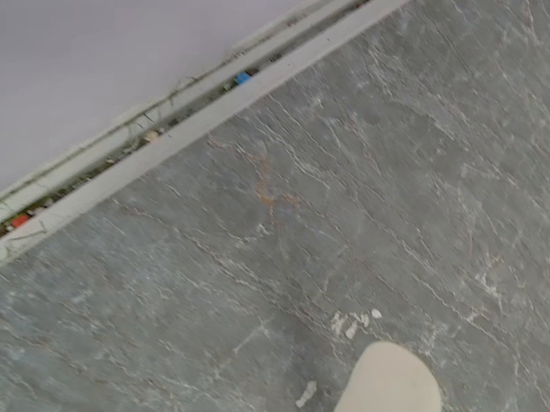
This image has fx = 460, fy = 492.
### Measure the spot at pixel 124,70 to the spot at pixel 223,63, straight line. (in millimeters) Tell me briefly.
The distance is about 93 millimetres.

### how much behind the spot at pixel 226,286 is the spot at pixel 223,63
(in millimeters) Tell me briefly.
Roughly 83 millimetres.

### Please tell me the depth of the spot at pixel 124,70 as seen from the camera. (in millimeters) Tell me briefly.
Approximately 314 millimetres.

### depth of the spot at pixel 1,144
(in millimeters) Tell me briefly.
299 millimetres or so.

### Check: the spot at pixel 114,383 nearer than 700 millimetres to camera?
Yes.

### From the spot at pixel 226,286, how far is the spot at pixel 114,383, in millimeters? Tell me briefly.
Around 78 millimetres.

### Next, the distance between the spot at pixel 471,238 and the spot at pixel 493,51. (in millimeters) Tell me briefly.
About 171 millimetres.

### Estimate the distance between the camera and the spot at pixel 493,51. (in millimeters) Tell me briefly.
I'd say 394 millimetres.

